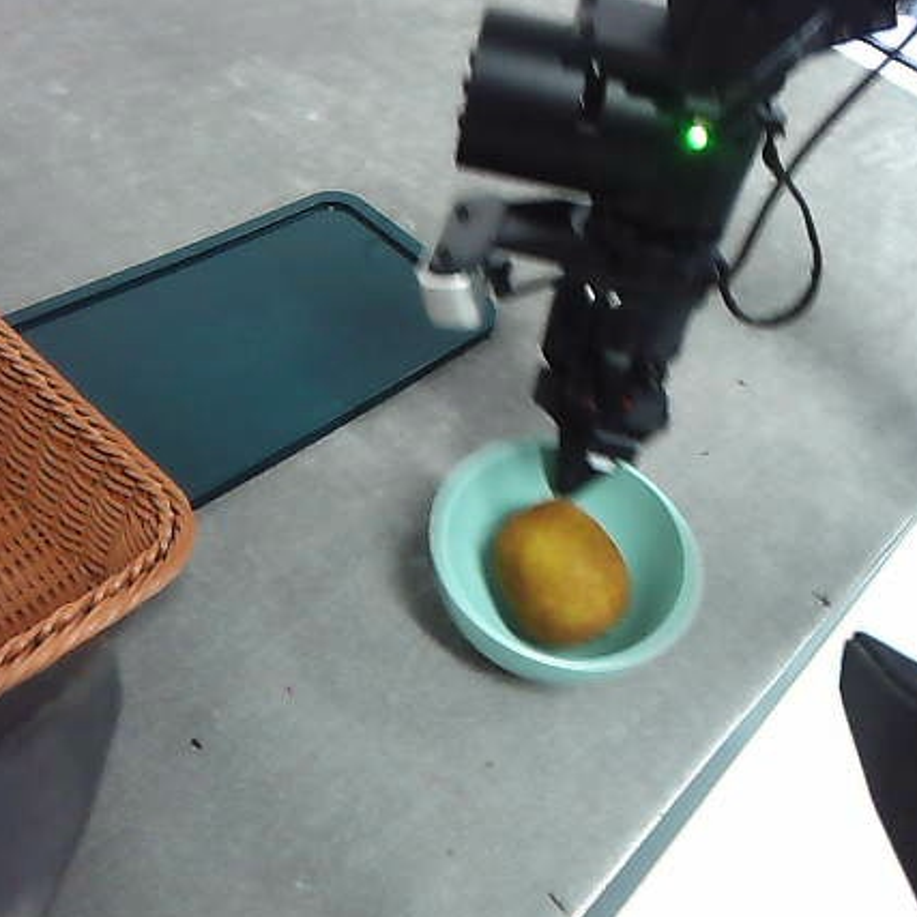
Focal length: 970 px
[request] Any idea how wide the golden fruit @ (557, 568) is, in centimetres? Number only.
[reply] 6.0
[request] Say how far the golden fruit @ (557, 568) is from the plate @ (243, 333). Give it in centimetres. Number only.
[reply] 24.0
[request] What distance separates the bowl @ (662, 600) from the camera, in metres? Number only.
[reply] 0.444
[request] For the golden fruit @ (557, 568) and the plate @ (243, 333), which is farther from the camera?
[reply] plate
